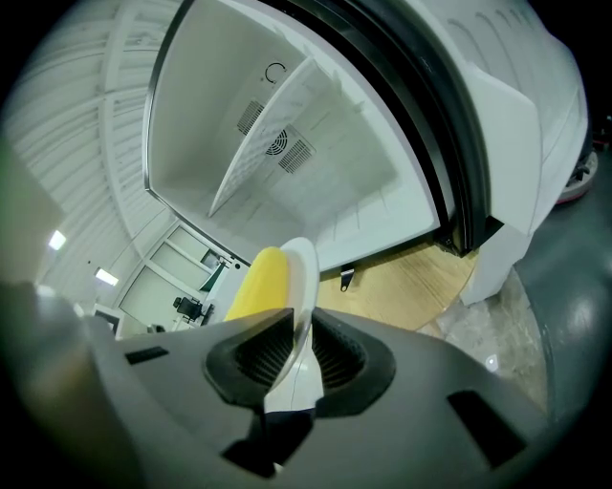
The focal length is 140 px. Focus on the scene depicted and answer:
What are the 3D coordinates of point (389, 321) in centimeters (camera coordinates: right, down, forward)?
(12.8, 12.2, 18.5)

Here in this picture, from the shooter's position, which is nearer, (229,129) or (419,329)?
(419,329)

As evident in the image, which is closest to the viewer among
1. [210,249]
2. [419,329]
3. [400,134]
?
[400,134]

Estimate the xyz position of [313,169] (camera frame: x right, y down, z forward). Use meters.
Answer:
(0.020, -0.188, 0.353)

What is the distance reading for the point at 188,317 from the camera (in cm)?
295.7

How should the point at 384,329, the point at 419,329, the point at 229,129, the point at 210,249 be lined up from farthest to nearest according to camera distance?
the point at 210,249 > the point at 229,129 > the point at 419,329 > the point at 384,329

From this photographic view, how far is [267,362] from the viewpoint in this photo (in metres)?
0.073

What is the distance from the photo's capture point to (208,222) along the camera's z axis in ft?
1.014

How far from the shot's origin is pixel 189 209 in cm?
28.4

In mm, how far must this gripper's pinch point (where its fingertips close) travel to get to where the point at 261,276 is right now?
54

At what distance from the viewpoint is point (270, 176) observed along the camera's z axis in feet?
1.282

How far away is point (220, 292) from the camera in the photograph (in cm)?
209.3

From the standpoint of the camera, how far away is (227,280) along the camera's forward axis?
222.4 centimetres

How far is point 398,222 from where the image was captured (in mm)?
216

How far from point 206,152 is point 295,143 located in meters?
0.250

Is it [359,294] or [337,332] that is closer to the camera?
[337,332]

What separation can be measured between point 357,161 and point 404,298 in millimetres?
305

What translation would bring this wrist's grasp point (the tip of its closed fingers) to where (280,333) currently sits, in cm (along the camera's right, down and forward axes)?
(-1.0, 1.1, -1.8)

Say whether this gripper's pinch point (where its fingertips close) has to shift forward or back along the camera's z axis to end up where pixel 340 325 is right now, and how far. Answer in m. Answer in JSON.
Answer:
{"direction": "back", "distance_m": 0.028}

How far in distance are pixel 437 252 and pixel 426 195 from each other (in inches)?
4.31

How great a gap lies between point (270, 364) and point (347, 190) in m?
0.391

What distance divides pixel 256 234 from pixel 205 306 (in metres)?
4.060

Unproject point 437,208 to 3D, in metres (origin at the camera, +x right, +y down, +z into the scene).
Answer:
(0.169, -0.042, 0.144)

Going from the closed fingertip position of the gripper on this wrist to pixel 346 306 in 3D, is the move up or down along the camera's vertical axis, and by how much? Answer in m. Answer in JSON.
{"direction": "down", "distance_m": 0.073}

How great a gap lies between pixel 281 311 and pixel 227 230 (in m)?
0.305

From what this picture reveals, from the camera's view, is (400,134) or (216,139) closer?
(400,134)

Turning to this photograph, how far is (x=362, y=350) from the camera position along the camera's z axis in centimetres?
5.6
